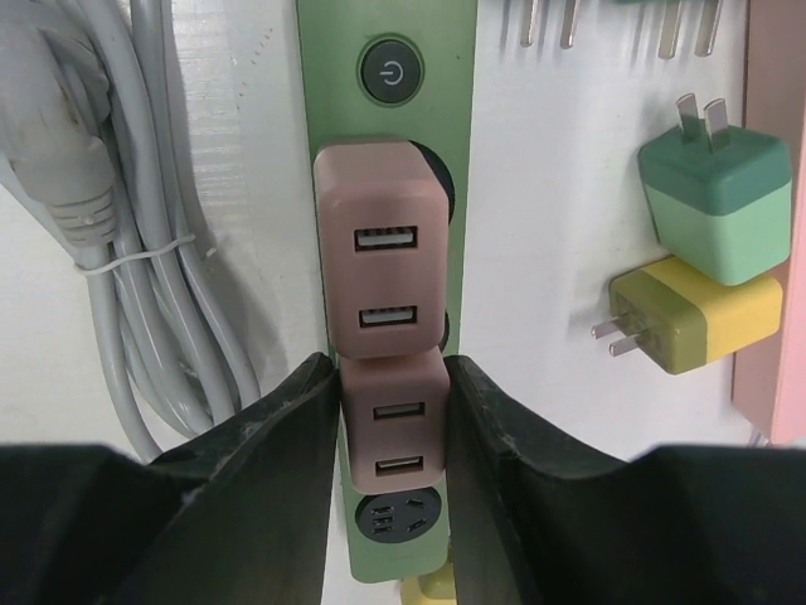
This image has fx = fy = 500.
Calculate the distance from the pink power strip near <771, 368> to the small green plug near <718, 179>. [millimetres]

116

Verify: width of the small green plug near <718, 179> > 100 mm?

Nope.

What depth would a depth sensor at the camera report for the small green plug near <718, 179>, in millimetres?

147

